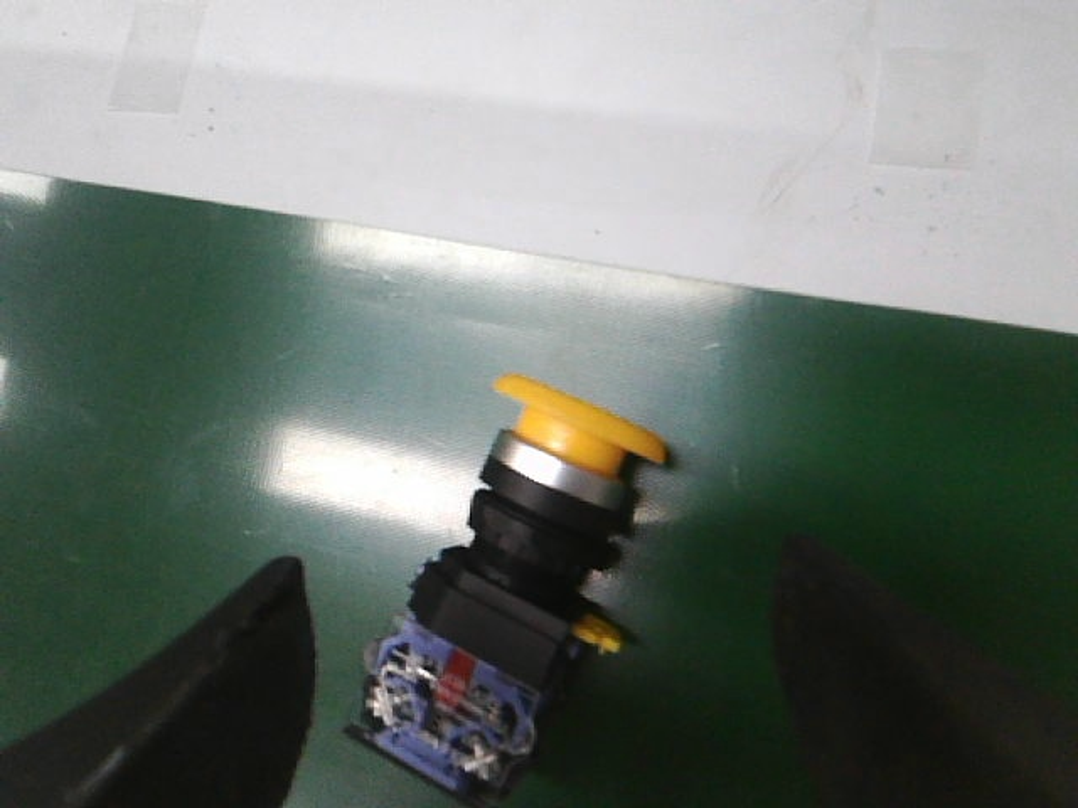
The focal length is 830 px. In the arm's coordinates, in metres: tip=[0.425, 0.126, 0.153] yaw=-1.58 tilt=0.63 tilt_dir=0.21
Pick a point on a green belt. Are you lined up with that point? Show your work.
Green belt: at (204, 372)
Going straight down, the gripper lands at: (600, 607)
Gap right in the image: about -0.098 m
Gap up in the image: about 0.059 m
Image right, in the arm's axes = (cos(yaw), sin(yaw)) = (cos(-1.58), sin(-1.58)) = (-0.009, -1.000)
Image up, in the arm's axes = (-sin(yaw), cos(yaw)) = (1.000, -0.009)
Move = gap right * image right + gap up * image up = -0.098 * (-0.009, -1.000) + 0.059 * (1.000, -0.009) = (0.060, 0.097) m
Goal = tip + move = (0.425, 0.126) + (0.060, 0.097) = (0.485, 0.223) m
Length of the move = sqrt(0.060^2 + 0.097^2) = 0.114 m
Lined up (within 0.02 m)? 0.114 >= 0.02, so no
